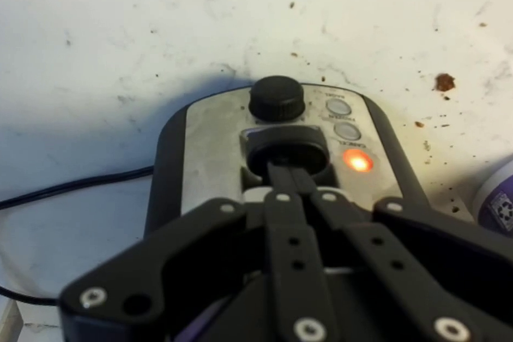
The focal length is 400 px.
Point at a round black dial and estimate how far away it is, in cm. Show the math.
Position in the image: (277, 99)
Opposite edges: (249, 99), (303, 99)
Apparent size = 303 - 249 = 54 px
Physical size ≈ 2.6 cm
Depth = focal length · physical size / apparent size = 400 · 2.6 / 54 = 19.3 cm
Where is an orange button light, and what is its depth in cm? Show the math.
Position in the image: (357, 160)
Opposite edges: (343, 153), (372, 167)
Apparent size = √((372 - 343)² + (167 - 153)²) = 32 px
Physical size ≈ 1.4 cm
Depth = focal length · physical size / apparent size = 400 · 1.4 / 32 = 17.5 cm
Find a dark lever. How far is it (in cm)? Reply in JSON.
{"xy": [287, 139], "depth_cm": 18.5}
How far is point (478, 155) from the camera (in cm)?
27.3
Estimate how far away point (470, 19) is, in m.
0.218
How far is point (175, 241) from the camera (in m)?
0.104
